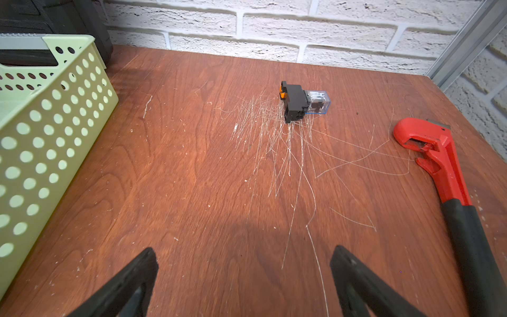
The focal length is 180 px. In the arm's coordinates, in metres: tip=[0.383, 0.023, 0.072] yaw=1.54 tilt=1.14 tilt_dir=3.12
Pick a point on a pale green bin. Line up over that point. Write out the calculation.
Pale green bin: at (59, 101)
Where the gripper would land: (243, 274)
Offset right in the image ≈ -0.175 m
Offset up in the image ≈ 0.124 m
Image right, in the arm's axes = (cos(yaw), sin(yaw)) = (cos(1.54), sin(1.54)) = (0.031, 1.000)
Image up, in the arm's axes = (-sin(yaw), cos(yaw)) = (-1.000, 0.031)
Move = offset right × image right + offset up × image up = -0.175 × (0.031, 1.000) + 0.124 × (-1.000, 0.031) = (-0.129, -0.171) m
New position = tip + move = (0.383, 0.023) + (-0.129, -0.171) = (0.254, -0.148) m
Distance to move = √((-0.129)² + (-0.171)²) = 0.214 m
Lined up already (within 0.02 m)? 0.214 ≥ 0.02, so no
